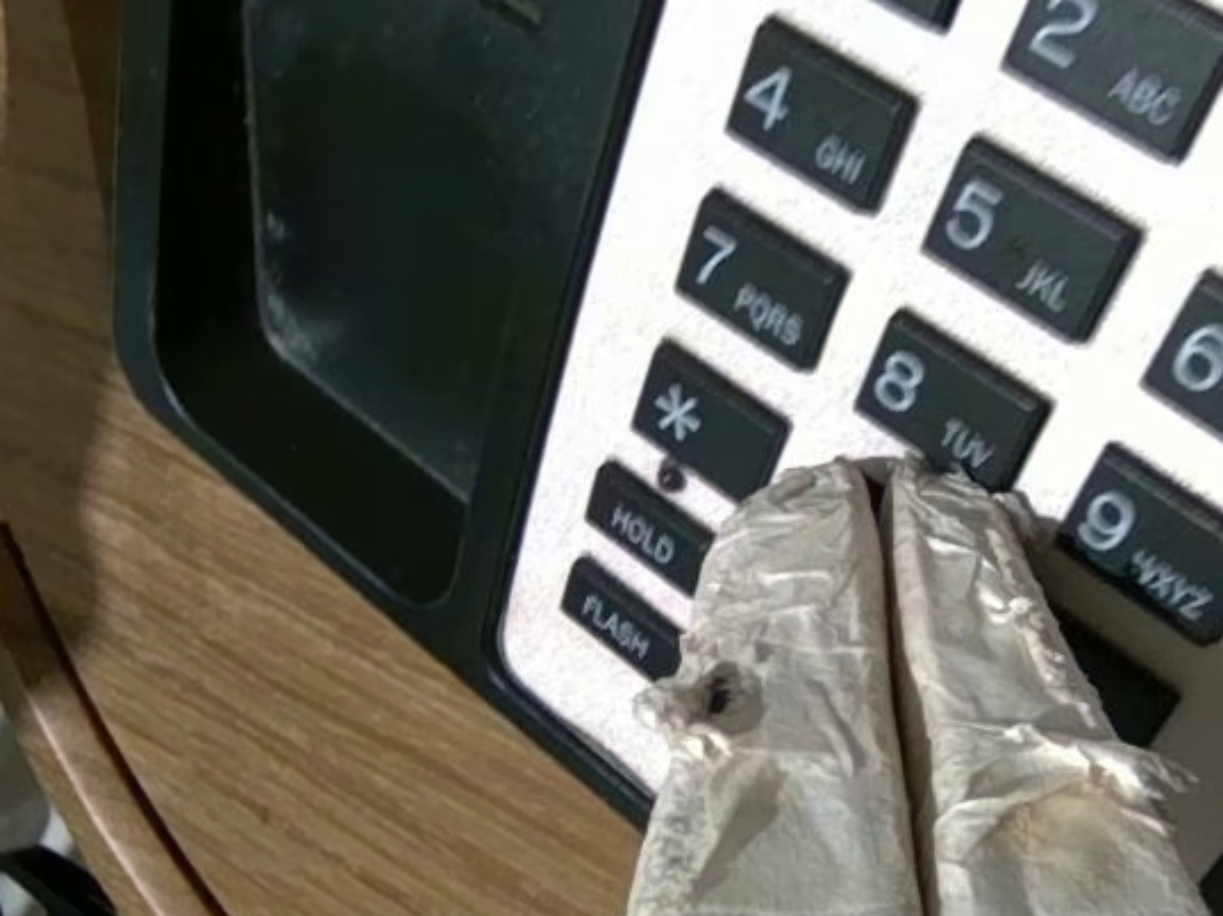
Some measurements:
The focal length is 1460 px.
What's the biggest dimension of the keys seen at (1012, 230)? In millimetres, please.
15 mm.
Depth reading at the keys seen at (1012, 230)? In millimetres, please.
108 mm.
